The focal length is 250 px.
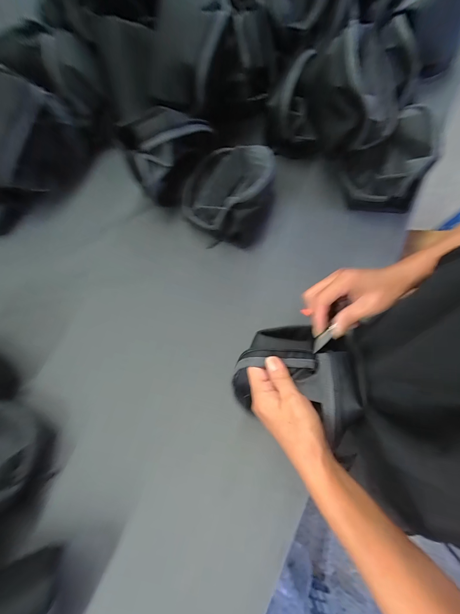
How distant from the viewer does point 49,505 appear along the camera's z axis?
39.7 centimetres

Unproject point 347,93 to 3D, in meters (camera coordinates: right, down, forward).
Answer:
(0.164, -0.299, 0.351)

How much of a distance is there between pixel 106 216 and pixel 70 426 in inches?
15.18

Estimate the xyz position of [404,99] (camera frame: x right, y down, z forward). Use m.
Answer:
(0.311, -0.368, 0.445)

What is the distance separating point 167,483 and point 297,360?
34.8cm

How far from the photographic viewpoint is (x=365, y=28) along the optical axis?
0.368 metres

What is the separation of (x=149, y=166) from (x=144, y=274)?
0.189m

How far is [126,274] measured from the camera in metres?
0.495

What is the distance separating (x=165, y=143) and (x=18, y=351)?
1.472 ft

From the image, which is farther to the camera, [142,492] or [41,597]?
[142,492]

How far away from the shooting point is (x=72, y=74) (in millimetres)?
468

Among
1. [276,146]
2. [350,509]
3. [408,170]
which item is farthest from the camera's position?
[276,146]

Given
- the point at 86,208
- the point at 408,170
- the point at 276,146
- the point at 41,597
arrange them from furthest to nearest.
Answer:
the point at 276,146
the point at 86,208
the point at 408,170
the point at 41,597

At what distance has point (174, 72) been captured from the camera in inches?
16.32

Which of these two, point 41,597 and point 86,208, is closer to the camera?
point 41,597

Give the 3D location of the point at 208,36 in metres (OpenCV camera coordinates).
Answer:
(-0.032, -0.402, 0.373)

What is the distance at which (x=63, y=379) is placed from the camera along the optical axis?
1.535ft

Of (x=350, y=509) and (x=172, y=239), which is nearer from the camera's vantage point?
(x=350, y=509)

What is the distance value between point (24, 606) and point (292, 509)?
35.4cm

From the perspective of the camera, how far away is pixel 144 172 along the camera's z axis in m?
0.431

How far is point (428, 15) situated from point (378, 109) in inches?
10.11

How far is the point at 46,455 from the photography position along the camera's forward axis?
1.348 feet

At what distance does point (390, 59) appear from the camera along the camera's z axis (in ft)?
1.244
